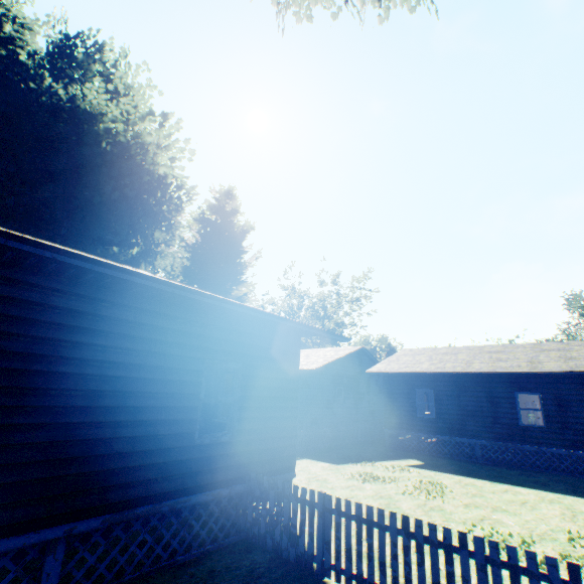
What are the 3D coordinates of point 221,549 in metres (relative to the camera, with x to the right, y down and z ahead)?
(-1.38, 5.00, 6.18)

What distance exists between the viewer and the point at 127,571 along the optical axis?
4978 millimetres

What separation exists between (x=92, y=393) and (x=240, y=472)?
355 centimetres

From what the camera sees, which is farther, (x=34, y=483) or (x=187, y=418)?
(x=187, y=418)

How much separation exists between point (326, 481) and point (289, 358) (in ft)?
19.2

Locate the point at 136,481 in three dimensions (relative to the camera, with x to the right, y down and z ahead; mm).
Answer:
(-2543, 3107, 5214)

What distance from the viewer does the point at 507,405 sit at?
16330mm

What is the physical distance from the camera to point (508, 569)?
3899 mm

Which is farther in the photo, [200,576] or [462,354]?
[462,354]

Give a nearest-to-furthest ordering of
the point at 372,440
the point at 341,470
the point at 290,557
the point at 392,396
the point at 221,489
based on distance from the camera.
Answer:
the point at 290,557, the point at 221,489, the point at 341,470, the point at 392,396, the point at 372,440

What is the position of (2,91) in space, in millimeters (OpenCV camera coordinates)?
(-11872, -8221, 13347)

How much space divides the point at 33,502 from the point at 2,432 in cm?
104

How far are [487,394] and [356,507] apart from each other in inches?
595

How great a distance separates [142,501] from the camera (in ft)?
17.2

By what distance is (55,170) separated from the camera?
16084 mm

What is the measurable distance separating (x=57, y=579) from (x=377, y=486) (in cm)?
957

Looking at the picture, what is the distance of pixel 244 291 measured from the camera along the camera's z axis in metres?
20.0

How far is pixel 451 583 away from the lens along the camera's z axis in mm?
4210

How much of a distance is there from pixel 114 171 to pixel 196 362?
16046 mm

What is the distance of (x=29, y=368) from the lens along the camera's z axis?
14.5ft

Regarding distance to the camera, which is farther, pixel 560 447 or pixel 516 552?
pixel 560 447

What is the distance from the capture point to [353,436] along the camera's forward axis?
20738 millimetres

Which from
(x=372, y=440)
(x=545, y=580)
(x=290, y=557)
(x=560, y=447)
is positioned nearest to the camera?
(x=545, y=580)
